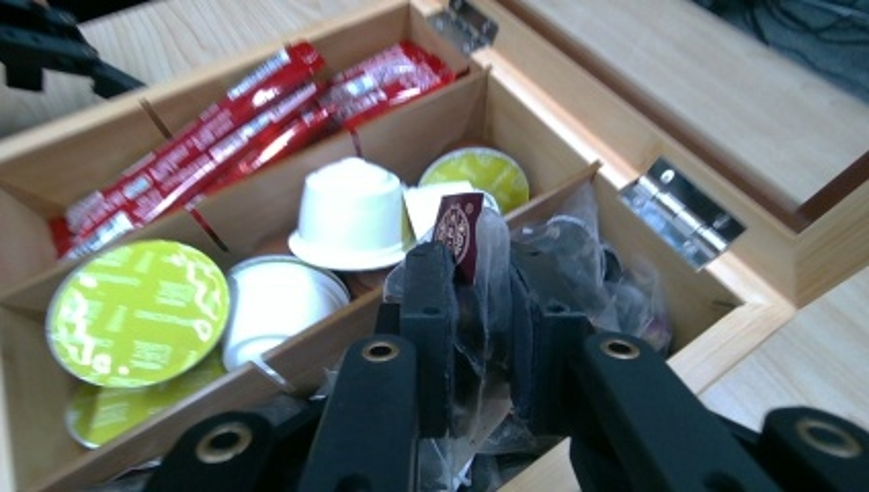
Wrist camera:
Since the hinge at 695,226 won't move, the cup must go to the right in the image to meet it.
If the robot picked up the hinge, it would carry it to the box at 548,99 by moving it to the left in the frame.
The vertical direction in the picture that takes the cup to the box at 548,99 is up.
Toward the hinge, the box at 548,99 must move in the image in this vertical direction: down.
